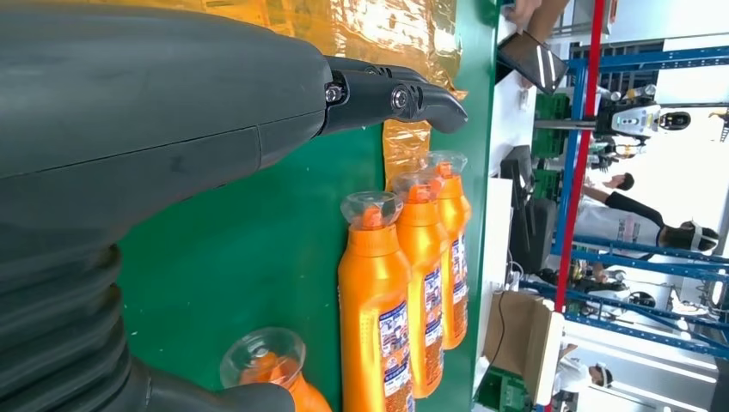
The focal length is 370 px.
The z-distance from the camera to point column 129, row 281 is 8.2 inches.
